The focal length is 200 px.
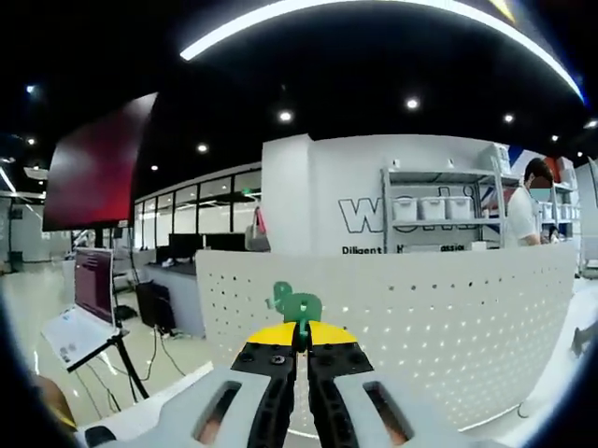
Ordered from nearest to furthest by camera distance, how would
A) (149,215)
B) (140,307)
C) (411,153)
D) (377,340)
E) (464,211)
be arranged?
(377,340) < (464,211) < (140,307) < (411,153) < (149,215)

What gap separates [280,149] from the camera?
2.680 metres

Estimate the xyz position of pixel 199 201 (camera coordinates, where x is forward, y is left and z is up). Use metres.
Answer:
(4.050, 2.353, 0.674)

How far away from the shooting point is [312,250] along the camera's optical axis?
101.50 inches

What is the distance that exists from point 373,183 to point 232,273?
259.7 centimetres

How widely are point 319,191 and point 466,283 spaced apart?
8.753ft

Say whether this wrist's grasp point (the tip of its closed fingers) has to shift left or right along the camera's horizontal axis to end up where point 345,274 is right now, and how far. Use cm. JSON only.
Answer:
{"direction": "right", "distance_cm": 3.7}

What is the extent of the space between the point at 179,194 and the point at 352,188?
416.5 cm

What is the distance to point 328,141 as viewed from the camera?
274.6cm

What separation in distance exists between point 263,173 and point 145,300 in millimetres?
2389

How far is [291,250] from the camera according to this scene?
2.567 m

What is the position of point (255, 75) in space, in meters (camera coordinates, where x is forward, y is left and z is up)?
(1.828, 0.579, 1.923)

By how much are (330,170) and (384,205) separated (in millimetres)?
913

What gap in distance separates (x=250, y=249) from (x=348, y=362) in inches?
102.54

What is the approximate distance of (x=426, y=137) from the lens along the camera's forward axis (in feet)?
7.474

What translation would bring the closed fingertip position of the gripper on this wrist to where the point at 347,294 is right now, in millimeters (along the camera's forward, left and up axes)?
(84, -39, -17)

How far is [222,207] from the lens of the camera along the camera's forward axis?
12.536 feet

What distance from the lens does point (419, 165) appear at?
2.318 m

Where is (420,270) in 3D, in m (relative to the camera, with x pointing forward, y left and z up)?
(0.185, -0.128, -0.043)

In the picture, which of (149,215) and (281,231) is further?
(149,215)

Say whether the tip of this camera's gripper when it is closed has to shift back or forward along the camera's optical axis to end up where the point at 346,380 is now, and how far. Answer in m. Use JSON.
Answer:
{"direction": "back", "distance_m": 0.076}

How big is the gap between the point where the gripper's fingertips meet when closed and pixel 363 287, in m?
0.097

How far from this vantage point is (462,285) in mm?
165

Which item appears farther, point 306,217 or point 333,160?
point 333,160

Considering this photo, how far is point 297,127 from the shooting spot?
290.5 cm

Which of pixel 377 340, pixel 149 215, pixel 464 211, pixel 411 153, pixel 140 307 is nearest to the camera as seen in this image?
pixel 377 340

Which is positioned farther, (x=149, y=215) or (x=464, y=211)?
(x=149, y=215)
